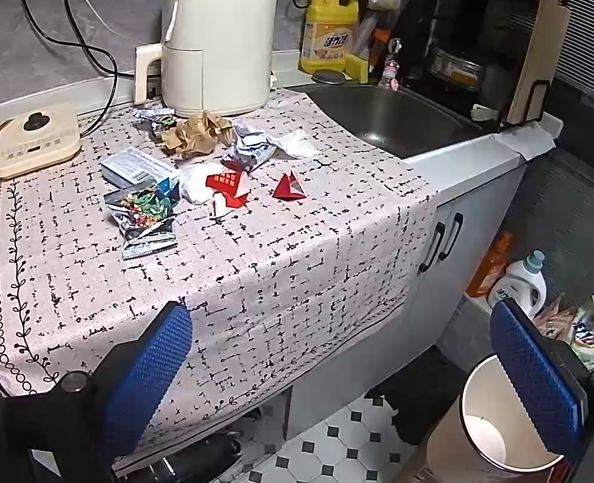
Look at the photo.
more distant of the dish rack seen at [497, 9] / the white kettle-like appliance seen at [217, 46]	The dish rack.
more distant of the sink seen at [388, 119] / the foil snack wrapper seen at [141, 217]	The sink.
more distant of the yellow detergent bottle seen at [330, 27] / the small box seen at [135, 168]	The yellow detergent bottle.
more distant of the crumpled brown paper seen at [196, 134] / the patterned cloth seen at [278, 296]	The crumpled brown paper.
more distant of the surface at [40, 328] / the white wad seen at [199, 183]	The white wad seen at [199, 183].
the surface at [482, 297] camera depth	1.10 meters.
